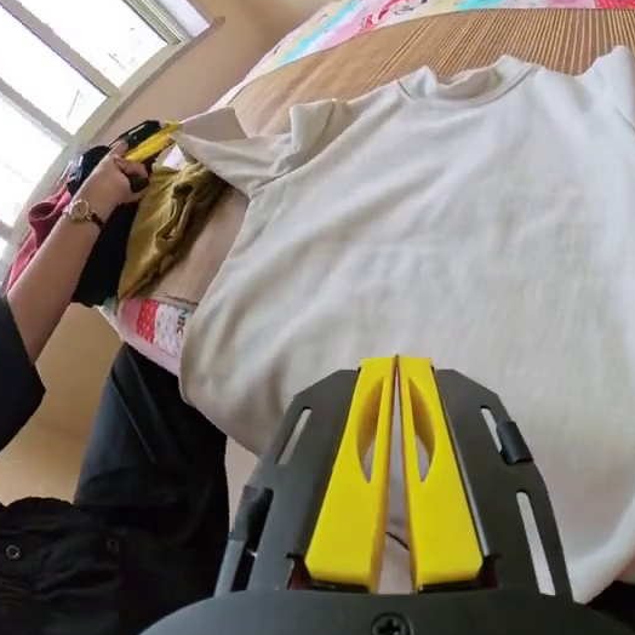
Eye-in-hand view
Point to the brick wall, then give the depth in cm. not in the image
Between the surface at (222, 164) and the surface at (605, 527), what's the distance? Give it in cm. 68.3
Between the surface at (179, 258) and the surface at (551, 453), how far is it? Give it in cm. 64.3
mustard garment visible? yes
